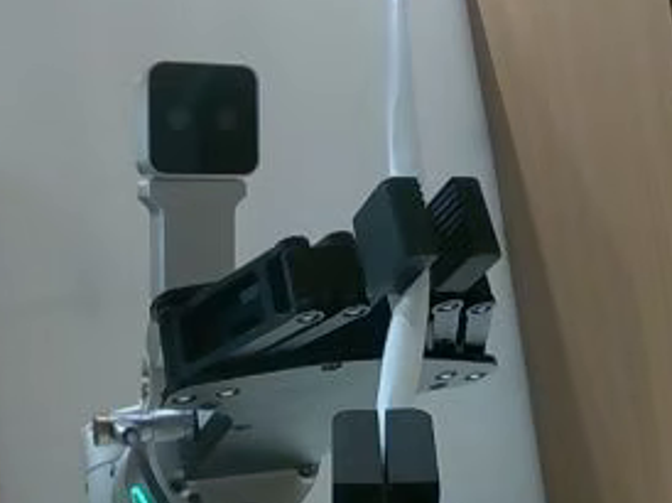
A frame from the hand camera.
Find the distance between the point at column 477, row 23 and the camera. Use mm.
999
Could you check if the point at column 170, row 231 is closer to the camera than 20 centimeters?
No
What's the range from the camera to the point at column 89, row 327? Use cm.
89
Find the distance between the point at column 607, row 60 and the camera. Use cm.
76
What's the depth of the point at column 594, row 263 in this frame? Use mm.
837
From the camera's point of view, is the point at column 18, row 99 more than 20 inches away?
Yes
